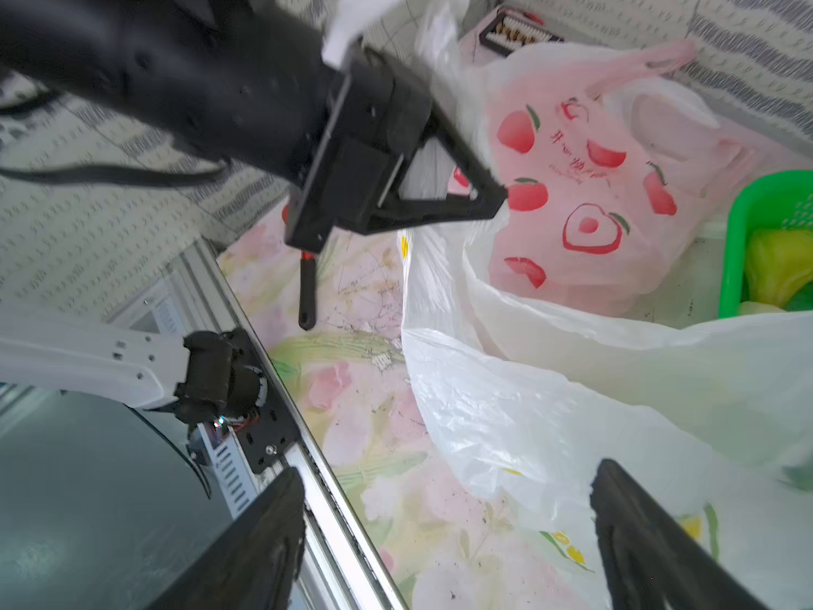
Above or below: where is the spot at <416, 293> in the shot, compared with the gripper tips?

above

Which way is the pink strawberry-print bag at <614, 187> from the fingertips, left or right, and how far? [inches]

right 7.6in

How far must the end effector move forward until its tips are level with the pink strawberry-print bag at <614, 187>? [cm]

36.1cm

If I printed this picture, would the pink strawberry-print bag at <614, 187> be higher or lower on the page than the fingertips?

higher

